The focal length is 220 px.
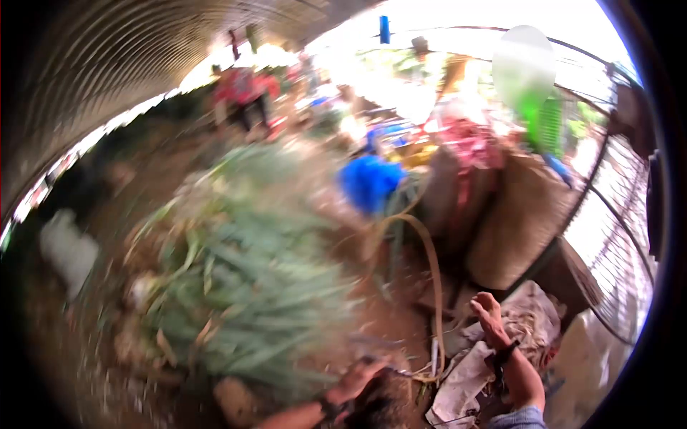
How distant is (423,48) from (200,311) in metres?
2.29

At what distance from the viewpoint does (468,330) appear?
2.230ft

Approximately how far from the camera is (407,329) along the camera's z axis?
816 millimetres

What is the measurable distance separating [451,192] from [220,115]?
2.55 meters

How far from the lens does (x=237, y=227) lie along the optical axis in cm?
82.5

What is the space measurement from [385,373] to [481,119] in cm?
115.1

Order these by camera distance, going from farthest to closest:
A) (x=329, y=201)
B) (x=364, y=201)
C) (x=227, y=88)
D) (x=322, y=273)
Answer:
(x=227, y=88), (x=329, y=201), (x=364, y=201), (x=322, y=273)

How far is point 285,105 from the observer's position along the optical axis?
3.83 m

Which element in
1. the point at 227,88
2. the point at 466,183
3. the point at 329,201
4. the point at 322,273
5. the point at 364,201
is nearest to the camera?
the point at 322,273

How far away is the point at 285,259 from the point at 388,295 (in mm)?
561

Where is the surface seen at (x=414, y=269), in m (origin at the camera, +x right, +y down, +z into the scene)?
(0.447, 0.332, 1.051)

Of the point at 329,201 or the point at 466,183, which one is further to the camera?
the point at 329,201

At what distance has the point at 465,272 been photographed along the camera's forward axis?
839 millimetres

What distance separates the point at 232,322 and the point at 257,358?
0.399ft

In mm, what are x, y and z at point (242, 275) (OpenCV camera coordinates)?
(-267, 217, 619)

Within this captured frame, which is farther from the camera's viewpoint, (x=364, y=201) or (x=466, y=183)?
(x=364, y=201)

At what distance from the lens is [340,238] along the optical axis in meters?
1.01

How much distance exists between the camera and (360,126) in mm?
2095

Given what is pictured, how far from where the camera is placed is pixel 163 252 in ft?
2.40

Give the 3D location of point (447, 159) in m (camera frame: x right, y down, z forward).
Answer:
(0.520, -0.207, 0.850)

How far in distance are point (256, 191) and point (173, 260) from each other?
67.2 centimetres

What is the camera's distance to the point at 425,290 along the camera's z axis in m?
0.98

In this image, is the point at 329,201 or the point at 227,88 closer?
the point at 329,201
